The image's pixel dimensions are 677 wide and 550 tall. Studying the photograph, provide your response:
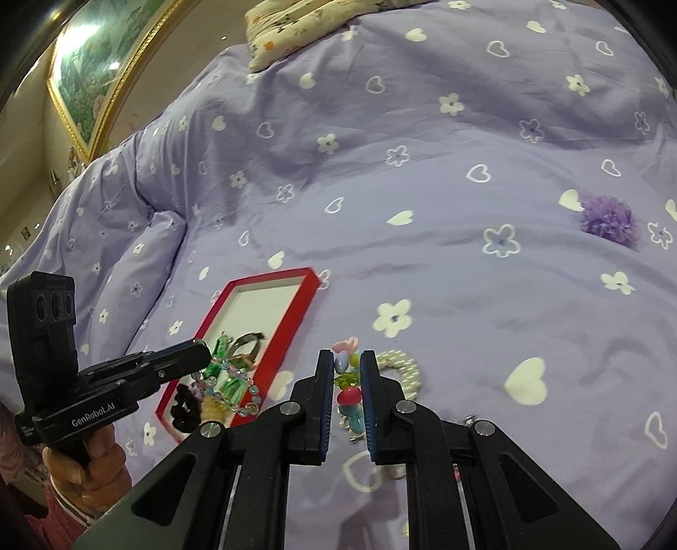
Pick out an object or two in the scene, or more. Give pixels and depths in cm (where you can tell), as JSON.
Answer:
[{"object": "candy-coloured bead bracelet", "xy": [348, 395]}, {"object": "red box", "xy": [292, 319], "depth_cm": 31.3}]

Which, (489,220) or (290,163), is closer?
(489,220)

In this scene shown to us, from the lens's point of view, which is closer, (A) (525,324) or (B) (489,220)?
(A) (525,324)

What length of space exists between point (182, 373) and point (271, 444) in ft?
0.413

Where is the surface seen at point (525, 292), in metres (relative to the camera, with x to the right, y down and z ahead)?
(0.167, 0.002, 0.198)

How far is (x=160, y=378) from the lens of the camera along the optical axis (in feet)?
0.439

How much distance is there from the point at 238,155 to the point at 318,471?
1.985 ft

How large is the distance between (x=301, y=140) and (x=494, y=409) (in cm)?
53.1

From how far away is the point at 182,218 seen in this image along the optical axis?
0.731 meters

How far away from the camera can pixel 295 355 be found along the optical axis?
11.50 inches

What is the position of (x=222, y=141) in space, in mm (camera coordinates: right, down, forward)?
(-285, -347, 490)

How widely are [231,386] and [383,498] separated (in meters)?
0.226

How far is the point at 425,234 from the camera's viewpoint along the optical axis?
305 millimetres

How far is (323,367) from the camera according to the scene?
10.6 cm

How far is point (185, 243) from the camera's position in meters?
0.721

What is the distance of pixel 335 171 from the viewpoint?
1.524 ft

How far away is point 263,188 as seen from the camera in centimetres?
53.2

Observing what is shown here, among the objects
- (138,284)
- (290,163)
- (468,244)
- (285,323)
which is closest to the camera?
(468,244)
